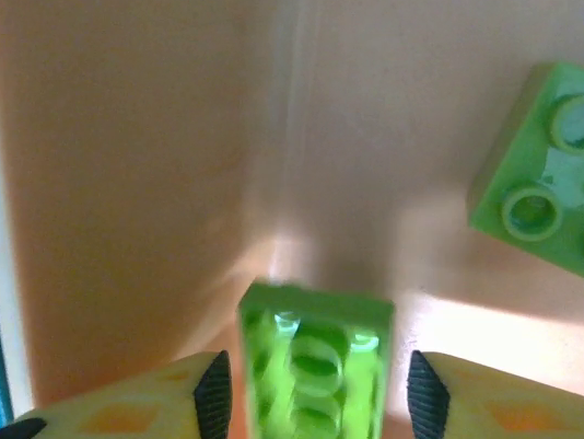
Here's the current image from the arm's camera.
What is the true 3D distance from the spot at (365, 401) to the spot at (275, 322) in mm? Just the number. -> 28
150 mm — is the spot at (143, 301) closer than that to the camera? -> yes
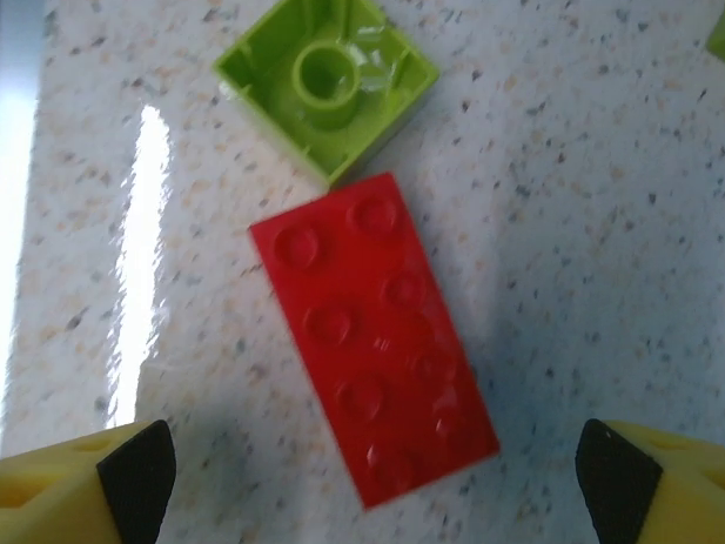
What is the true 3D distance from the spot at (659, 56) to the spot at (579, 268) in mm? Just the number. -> 59
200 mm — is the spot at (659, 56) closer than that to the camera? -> yes
